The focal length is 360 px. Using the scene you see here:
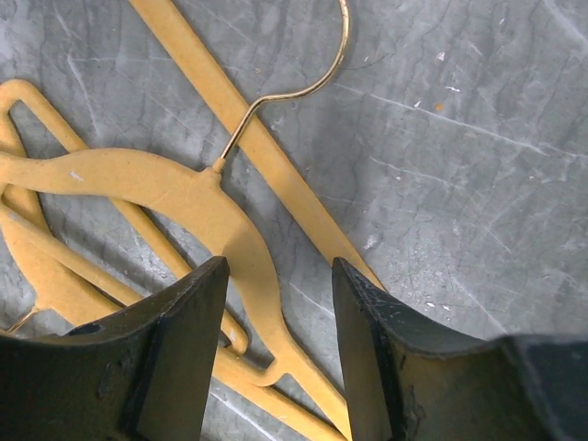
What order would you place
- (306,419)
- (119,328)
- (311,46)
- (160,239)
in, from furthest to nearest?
(306,419)
(160,239)
(311,46)
(119,328)

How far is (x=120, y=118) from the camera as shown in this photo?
5.78 inches

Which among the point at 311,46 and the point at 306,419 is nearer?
the point at 311,46

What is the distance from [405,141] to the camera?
5.48 inches

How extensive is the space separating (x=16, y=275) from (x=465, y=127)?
0.213m

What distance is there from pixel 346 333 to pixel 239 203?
0.070 metres

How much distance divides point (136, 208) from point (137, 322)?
0.290ft

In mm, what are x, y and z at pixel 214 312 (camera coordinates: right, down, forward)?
(-29, 33, 132)

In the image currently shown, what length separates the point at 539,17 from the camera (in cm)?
12.3

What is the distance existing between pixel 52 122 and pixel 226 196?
3.08 inches

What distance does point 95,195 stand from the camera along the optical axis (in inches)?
6.09

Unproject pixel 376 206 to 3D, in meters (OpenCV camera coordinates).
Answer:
(0.034, -0.007, 0.148)

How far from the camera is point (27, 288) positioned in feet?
0.577

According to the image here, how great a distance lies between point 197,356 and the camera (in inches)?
4.35

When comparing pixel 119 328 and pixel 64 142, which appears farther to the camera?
pixel 64 142

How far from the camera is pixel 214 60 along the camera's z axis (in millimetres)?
136

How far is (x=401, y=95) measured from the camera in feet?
0.441

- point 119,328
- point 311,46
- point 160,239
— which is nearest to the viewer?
point 119,328

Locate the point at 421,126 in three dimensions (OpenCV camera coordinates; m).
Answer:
(0.049, -0.037, 0.137)

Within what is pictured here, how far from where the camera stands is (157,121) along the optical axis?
0.146 metres

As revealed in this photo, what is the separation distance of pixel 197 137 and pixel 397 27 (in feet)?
0.283

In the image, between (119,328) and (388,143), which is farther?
(388,143)

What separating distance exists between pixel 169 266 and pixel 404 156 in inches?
4.40
